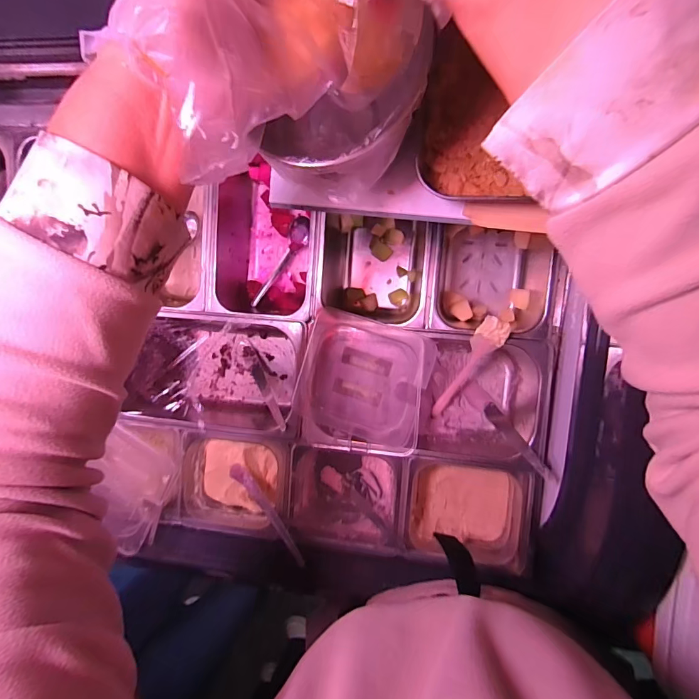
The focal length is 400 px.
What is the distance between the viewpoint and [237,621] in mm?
974

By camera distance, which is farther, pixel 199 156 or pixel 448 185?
pixel 448 185

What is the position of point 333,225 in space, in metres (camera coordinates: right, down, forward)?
(-0.025, -0.192, 0.616)

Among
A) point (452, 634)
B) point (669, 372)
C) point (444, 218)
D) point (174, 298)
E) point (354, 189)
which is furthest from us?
point (174, 298)

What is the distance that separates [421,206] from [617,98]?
0.259 metres

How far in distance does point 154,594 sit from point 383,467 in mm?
691

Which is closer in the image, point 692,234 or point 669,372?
point 692,234

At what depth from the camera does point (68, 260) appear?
0.187 metres

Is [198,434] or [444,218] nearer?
[444,218]

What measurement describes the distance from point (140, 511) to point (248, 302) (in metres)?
0.359

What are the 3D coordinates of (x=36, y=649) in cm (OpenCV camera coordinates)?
(-12.3, 11.8, 15.6)

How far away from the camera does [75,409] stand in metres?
0.206

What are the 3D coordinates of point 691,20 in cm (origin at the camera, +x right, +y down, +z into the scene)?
(10.0, -9.6, 11.6)

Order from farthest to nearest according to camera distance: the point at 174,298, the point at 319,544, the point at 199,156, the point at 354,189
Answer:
the point at 174,298 > the point at 319,544 > the point at 354,189 > the point at 199,156

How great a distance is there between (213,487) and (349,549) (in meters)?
0.245

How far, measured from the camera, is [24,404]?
0.186 m

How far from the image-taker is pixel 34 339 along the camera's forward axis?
0.186 m

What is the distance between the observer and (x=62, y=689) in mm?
157

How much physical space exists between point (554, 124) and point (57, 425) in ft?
0.840

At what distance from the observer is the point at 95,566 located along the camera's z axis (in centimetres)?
21.8

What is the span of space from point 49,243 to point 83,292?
0.084 ft

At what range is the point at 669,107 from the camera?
12.5 centimetres

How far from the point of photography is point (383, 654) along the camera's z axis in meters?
0.265
